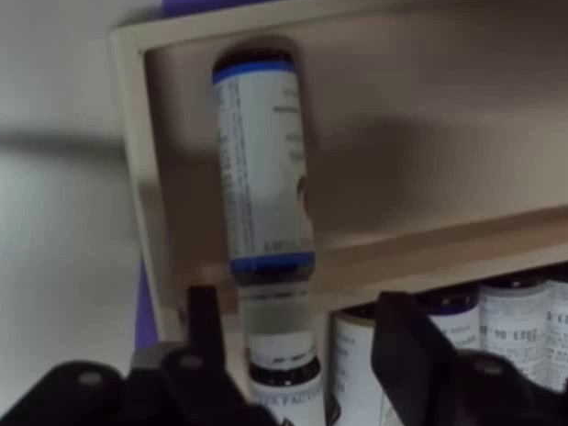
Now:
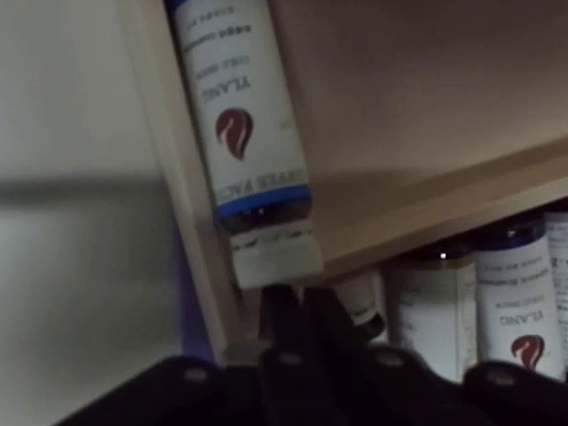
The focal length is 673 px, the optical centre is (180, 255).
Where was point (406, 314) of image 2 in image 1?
[342, 361]
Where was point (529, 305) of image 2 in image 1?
hidden
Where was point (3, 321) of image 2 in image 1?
out of view
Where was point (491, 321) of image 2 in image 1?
hidden
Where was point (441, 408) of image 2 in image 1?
on the gripper
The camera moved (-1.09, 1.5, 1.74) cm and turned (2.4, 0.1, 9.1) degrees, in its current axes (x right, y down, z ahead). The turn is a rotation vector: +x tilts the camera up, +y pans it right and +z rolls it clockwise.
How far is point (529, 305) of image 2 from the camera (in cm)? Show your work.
In image 1: hidden, so can't triangulate
Estimated depth ≈ 20.7 cm
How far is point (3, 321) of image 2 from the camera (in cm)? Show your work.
In image 1: out of view, so can't triangulate
Estimated depth ≈ 19.7 cm
